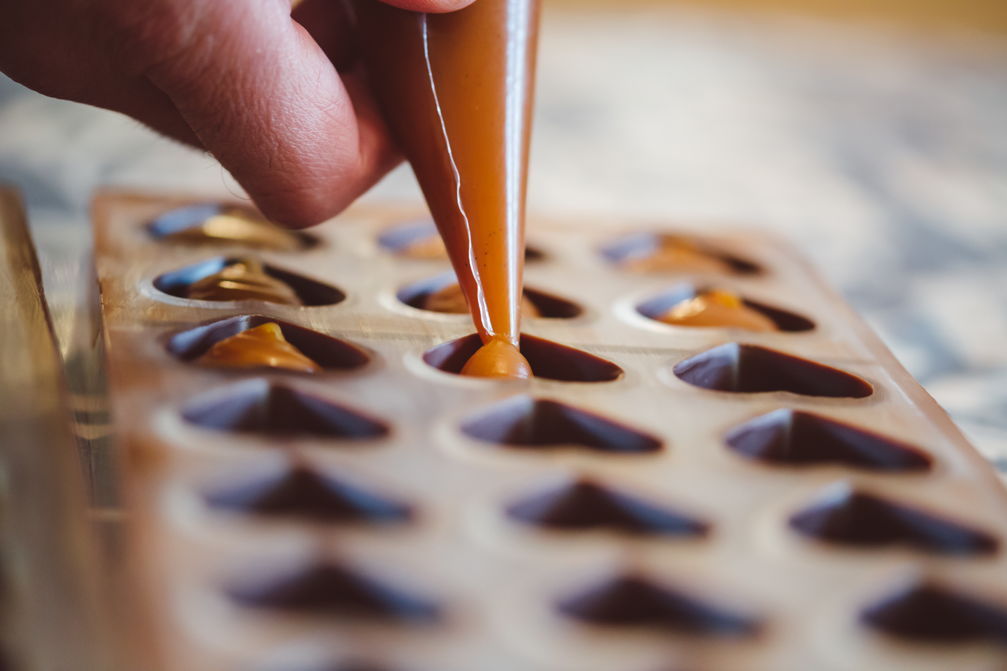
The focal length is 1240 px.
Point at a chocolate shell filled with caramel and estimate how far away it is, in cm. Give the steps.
Location: (226, 227)
Edge pixels: (151, 221), (314, 240)
Size in pixels = √((314 − 151)² + (240 − 221)²) = 164 px
True size ≈ 3.2 cm
Distance from the camera = focal length × true size / size in pixels = 1240 × 3.2 / 164 = 24.2 cm
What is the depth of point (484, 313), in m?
0.199
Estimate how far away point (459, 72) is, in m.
0.195
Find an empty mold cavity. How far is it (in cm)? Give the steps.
Location: (332, 596)
Edge pixels: (226, 588), (439, 610)
Size in pixels = √((439 − 226)² + (610 − 588)²) = 214 px
True size ≈ 2.6 cm
Distance from the camera = focal length × true size / size in pixels = 1240 × 2.6 / 214 = 15.1 cm
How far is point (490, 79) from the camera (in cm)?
19.6
